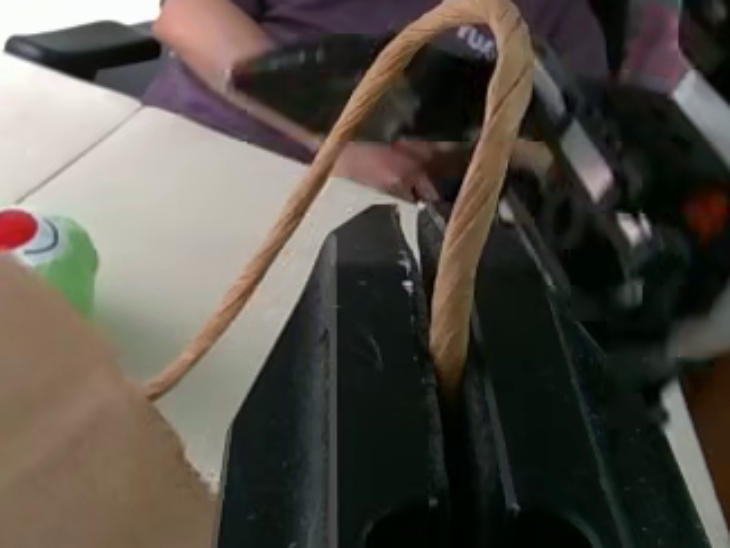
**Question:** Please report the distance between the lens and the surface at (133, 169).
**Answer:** That's 580mm.

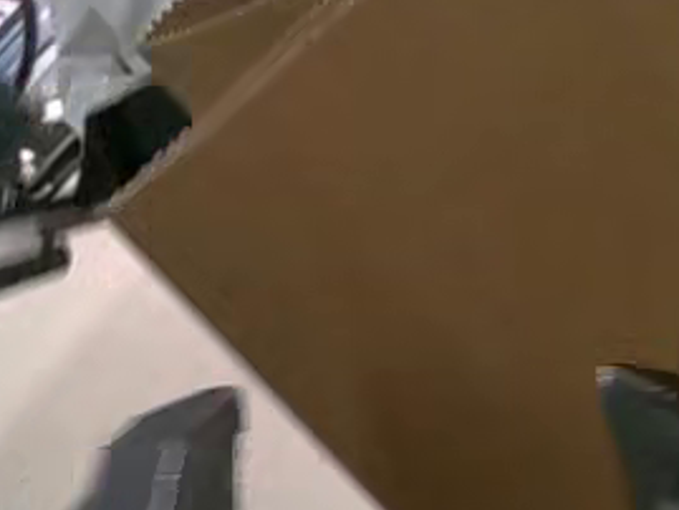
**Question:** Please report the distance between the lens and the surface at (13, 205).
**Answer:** That's 270mm.

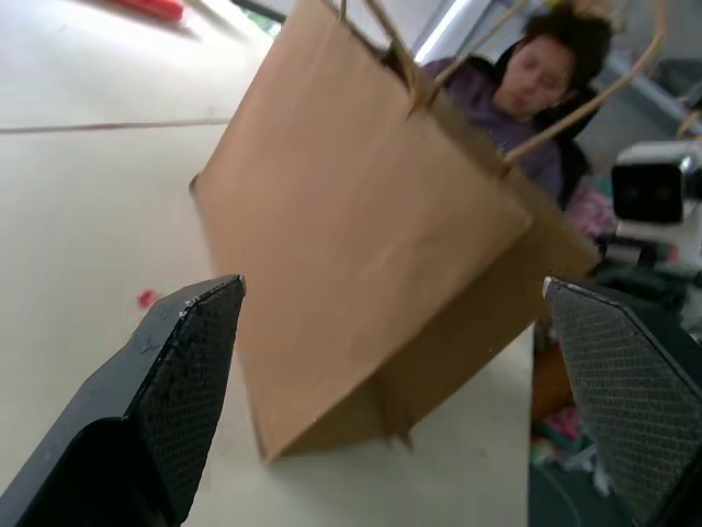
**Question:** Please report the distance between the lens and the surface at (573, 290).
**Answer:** That's 92mm.

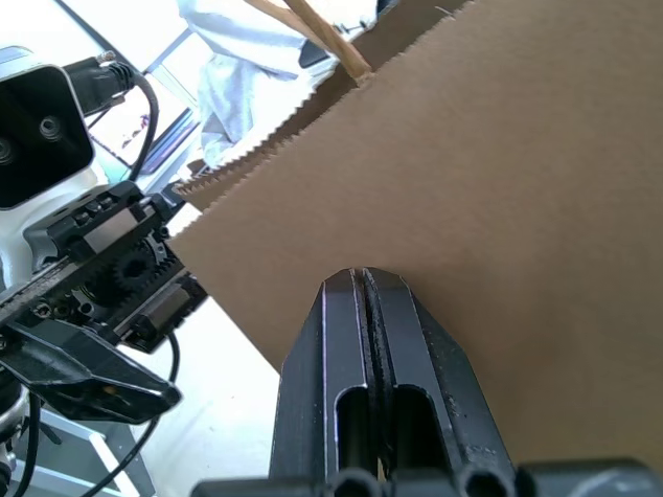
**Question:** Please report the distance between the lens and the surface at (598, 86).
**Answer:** That's 77mm.

